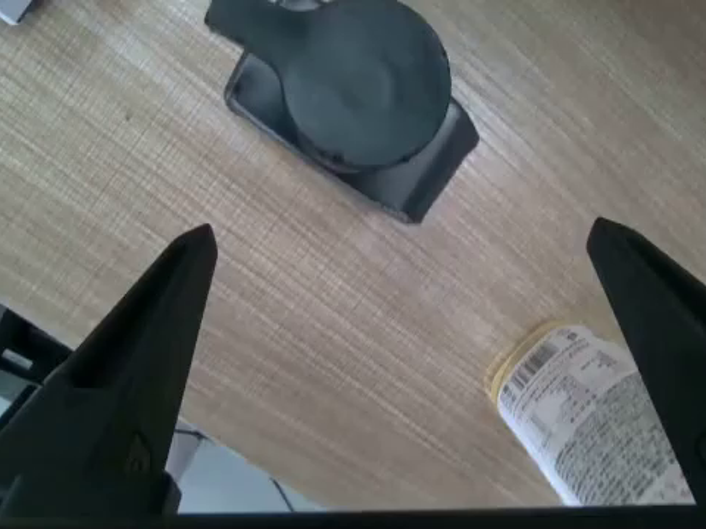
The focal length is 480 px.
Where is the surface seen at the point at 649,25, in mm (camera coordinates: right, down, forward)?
(145, -117, 231)

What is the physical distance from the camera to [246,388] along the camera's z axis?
0.240 m

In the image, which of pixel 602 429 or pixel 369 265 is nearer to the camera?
pixel 602 429

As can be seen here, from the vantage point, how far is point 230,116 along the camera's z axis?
0.219 m

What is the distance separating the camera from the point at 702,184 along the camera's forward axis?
9.63 inches

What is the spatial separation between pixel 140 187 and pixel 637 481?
22.5 centimetres

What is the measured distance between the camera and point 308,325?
0.779 ft

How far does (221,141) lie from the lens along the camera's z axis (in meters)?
0.221

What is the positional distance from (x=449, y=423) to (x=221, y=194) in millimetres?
164

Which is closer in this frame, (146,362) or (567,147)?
(146,362)

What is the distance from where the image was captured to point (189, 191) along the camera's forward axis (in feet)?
0.731

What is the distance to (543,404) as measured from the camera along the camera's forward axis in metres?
0.200

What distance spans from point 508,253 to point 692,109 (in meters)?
0.119

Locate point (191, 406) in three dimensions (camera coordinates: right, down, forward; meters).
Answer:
(-0.080, 0.071, 0.238)

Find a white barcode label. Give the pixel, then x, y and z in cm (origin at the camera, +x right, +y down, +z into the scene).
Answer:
[581,419], at (8.6, 5.9, 17.9)

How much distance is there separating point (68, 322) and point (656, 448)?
24.5 centimetres

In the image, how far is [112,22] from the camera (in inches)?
8.25

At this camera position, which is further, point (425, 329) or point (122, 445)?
point (425, 329)
